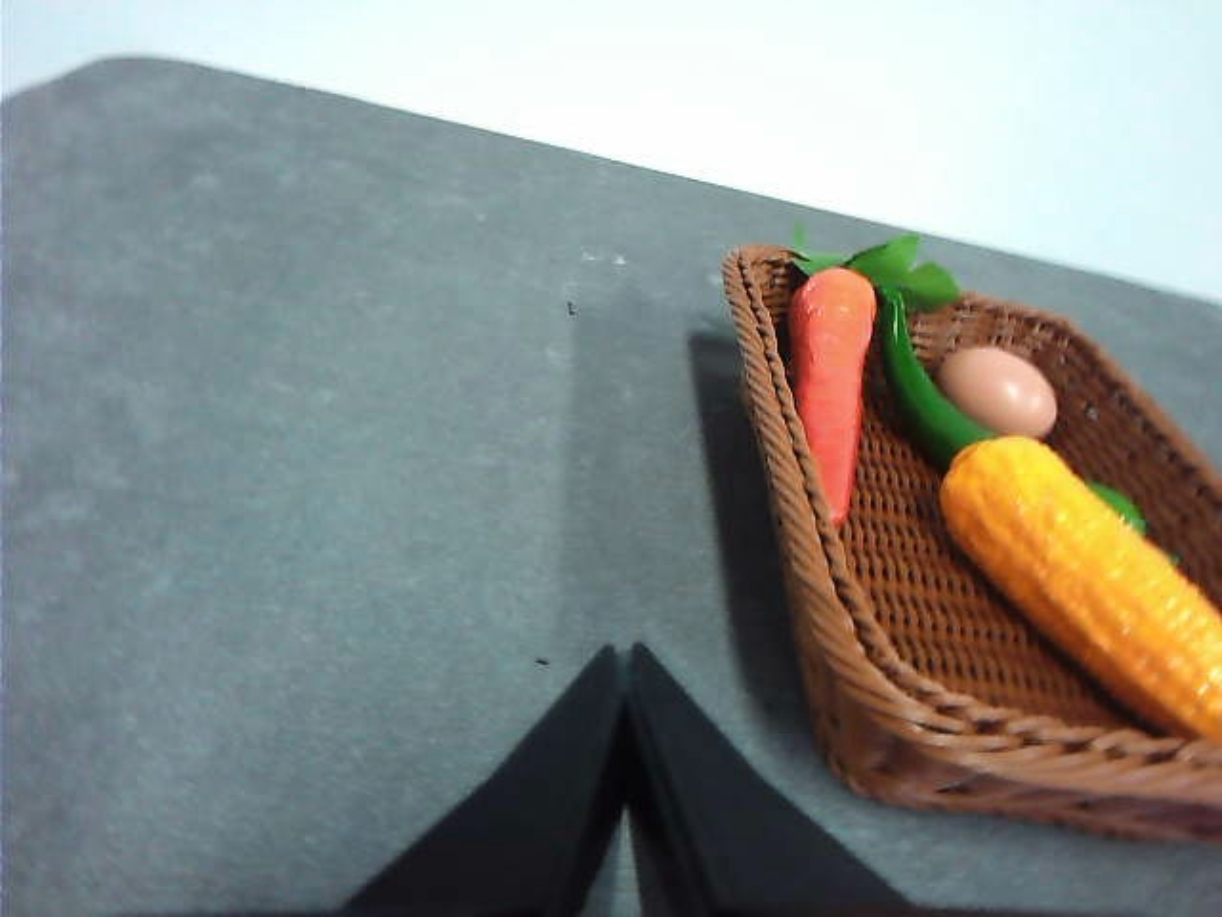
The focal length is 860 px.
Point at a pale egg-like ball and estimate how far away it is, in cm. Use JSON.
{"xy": [999, 390], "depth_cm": 41.6}
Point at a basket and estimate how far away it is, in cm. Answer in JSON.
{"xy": [867, 688], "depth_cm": 20.9}
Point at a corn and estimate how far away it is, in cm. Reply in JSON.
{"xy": [1087, 570], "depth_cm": 29.8}
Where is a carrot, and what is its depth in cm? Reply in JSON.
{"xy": [833, 379], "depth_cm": 37.2}
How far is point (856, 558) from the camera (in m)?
0.340
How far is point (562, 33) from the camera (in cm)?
65.0
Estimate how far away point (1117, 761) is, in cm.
20.7
